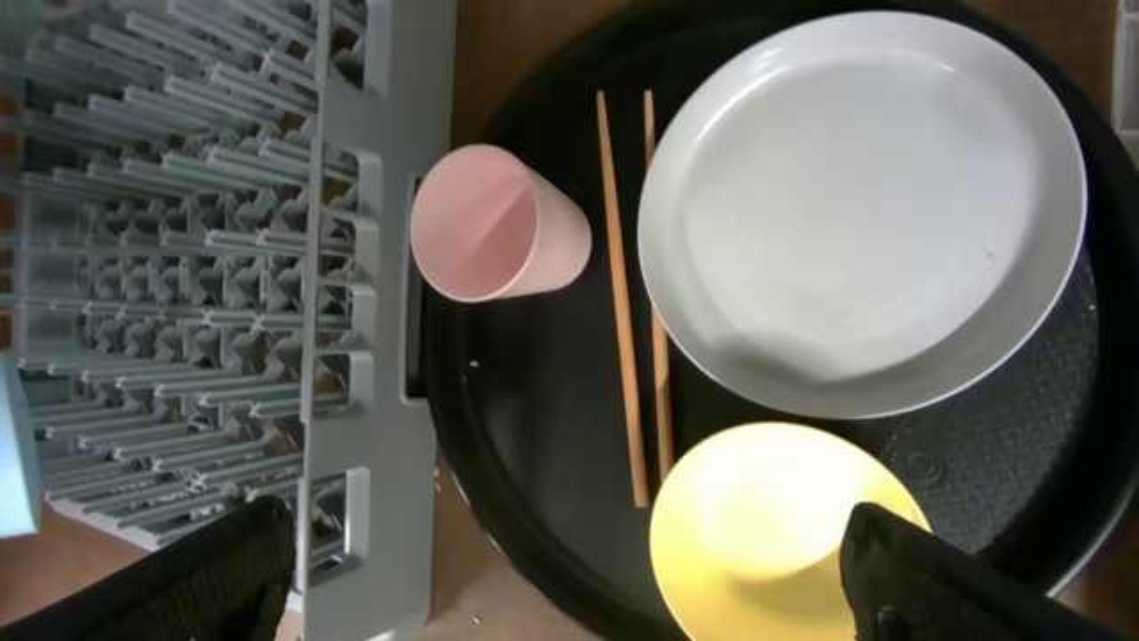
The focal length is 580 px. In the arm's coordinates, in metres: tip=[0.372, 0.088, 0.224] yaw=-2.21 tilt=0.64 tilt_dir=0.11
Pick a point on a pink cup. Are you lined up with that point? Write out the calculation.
Pink cup: pixel (500, 230)
Spot straight below the gripper: (760, 402)
Gap right in the picture ≈ -0.127 m
Gap up in the picture ≈ 0.087 m
Picture right, in the arm's axes = (cos(yaw), sin(yaw)) = (cos(-2.21), sin(-2.21)) = (-0.597, -0.803)
Picture up, in the arm's axes = (-sin(yaw), cos(yaw)) = (0.803, -0.597)
Move = gap right × picture right + gap up × picture up = -0.127 × (-0.597, -0.803) + 0.087 × (0.803, -0.597) = (0.146, 0.050) m
Target = tip + move = (0.372, 0.088) + (0.146, 0.050) = (0.518, 0.138) m
Distance to move = √(0.146² + 0.050²) = 0.154 m
Lined up (within 0.02 m)? 0.154 ≥ 0.02, so no
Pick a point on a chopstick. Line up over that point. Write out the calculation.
Chopstick: pixel (602, 113)
Spot straight below the gripper: (760, 402)
Gap right in the picture ≈ -0.090 m
Gap up in the picture ≈ 0.163 m
Picture right, in the arm's axes = (cos(yaw), sin(yaw)) = (cos(-2.21), sin(-2.21)) = (-0.597, -0.803)
Picture up, in the arm's axes = (-sin(yaw), cos(yaw)) = (0.803, -0.597)
Move = gap right × picture right + gap up × picture up = -0.090 × (-0.597, -0.803) + 0.163 × (0.803, -0.597) = (0.185, -0.025) m
Target = tip + move = (0.372, 0.088) + (0.185, -0.025) = (0.557, 0.063) m
Distance to move = √(0.185² + (-0.025)²) = 0.187 m
Lined up before moving (within 0.02 m)? 0.187 ≥ 0.02, so no
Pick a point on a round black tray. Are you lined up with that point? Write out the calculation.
Round black tray: pixel (1009, 456)
Spot straight below the gripper: (760, 402)
Gap right in the picture ≈ 0.103 m
Gap up in the picture ≈ -0.019 m
Picture right, in the arm's axes = (cos(yaw), sin(yaw)) = (cos(-2.21), sin(-2.21)) = (-0.597, -0.803)
Picture up, in the arm's axes = (-sin(yaw), cos(yaw)) = (0.803, -0.597)
Move = gap right × picture right + gap up × picture up = 0.103 × (-0.597, -0.803) + (-0.019) × (0.803, -0.597) = (-0.077, -0.071) m
Target = tip + move = (0.372, 0.088) + (-0.077, -0.071) = (0.295, 0.017) m
Distance to move = √((-0.077)² + (-0.071)²) = 0.105 m
Lined up (within 0.02 m)? 0.105 ≥ 0.02, so no
